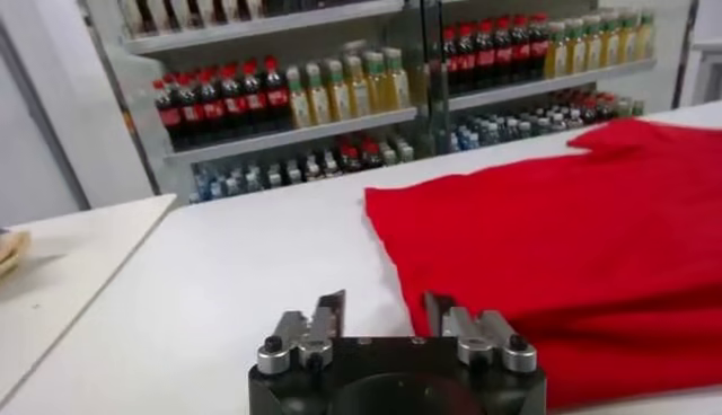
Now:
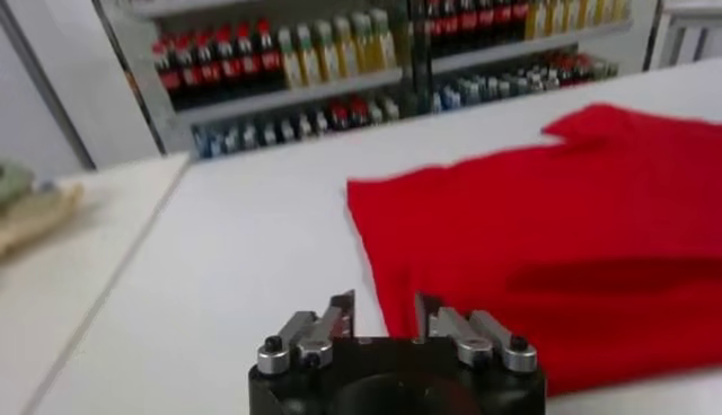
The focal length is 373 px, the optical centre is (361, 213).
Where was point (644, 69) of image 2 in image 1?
[673, 107]
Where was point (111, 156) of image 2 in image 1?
[108, 197]
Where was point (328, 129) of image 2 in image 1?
[337, 170]
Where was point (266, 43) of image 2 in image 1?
[274, 80]
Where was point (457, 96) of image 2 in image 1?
[475, 135]
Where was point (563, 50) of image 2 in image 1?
[583, 89]
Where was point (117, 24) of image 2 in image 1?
[117, 60]
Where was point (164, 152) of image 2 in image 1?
[158, 194]
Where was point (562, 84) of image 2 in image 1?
[585, 122]
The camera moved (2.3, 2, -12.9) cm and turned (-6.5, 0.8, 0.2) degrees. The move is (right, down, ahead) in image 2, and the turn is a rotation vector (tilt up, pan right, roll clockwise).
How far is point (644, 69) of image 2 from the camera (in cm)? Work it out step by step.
Match in image 1: (673, 107)
Lens distortion: small
Without the rotation = (673, 107) rotated by (6.5, -0.8, -0.2) degrees = (676, 60)
Disparity in x = 676 - 644 = 32 px
Pixels from centre = 676 - 361 = 315 px
Depth = (focal length * move right - pixels from centre * move ahead) / disparity = (373 * 2.3 - 315 * (-12.9)) / 32 = (857.9 - (-4063.5)) / 32 = 4921.4 / 32 = 153.8 cm
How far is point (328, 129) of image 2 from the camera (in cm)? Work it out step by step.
Match in image 1: (337, 170)
Lens distortion: small
Without the rotation = (337, 170) rotated by (6.5, -0.8, -0.2) degrees = (331, 126)
Disparity in x = 331 - 328 = 3 px, too small to triangulate
Estimated depth: about 149.0 cm
